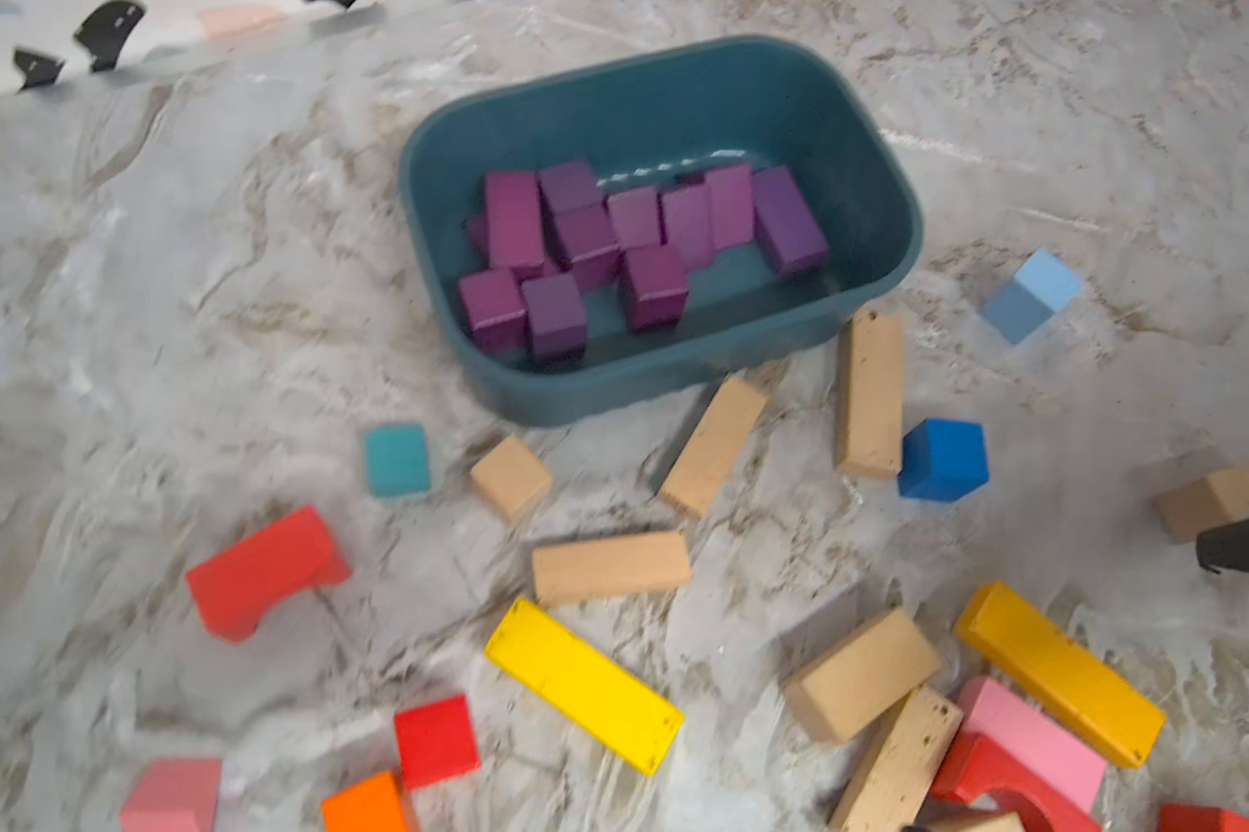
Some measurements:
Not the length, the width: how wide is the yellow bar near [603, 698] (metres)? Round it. I'd put it at 0.03 metres.
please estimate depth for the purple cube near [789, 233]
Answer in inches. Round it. Close to 15 inches.
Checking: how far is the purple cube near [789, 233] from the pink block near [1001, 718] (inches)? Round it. The distance is about 10 inches.
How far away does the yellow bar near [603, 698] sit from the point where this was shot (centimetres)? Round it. Estimated at 28 centimetres.
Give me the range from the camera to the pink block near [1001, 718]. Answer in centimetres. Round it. Maybe 29 centimetres.
